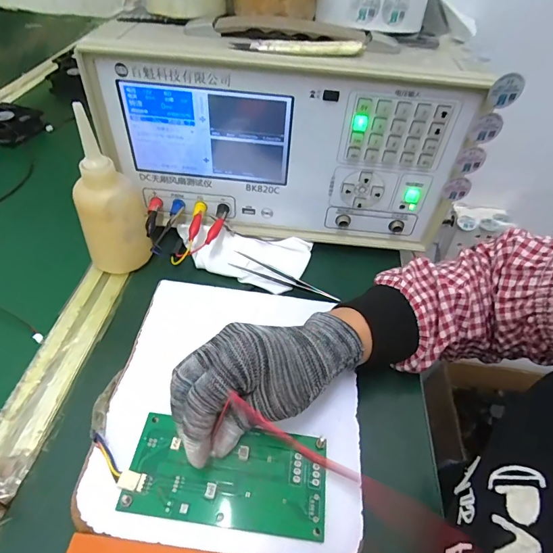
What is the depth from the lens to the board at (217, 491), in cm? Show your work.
Edges: (122, 473), (325, 505)
True size across the view ≈ 14.3 cm
Apparent size = sqrt((325 - 122)^2 + (505 - 473)^2) = 206 px
Focal length ≈ 380 px
Distance = focal length * true size / apparent size = 380 * 14.3 / 206 = 26.4 cm
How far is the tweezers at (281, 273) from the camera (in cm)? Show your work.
Edges: (236, 252), (340, 302)
True size across the view ≈ 12.2 cm
Apparent size = sqrt((340 - 236)^2 + (302 - 252)^2) = 115 px
Distance = focal length * true size / apparent size = 380 * 12.2 / 115 = 40.3 cm
